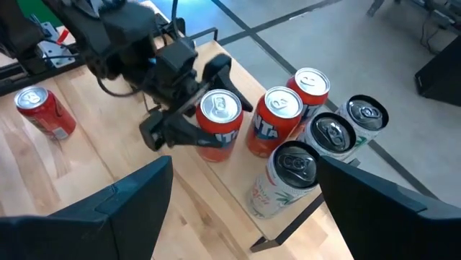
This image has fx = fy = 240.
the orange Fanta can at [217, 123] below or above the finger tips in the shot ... above
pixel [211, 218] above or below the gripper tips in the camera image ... below
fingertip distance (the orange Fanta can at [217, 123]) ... 196 millimeters
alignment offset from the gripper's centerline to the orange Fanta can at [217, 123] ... left 26 millimeters, down 44 millimeters
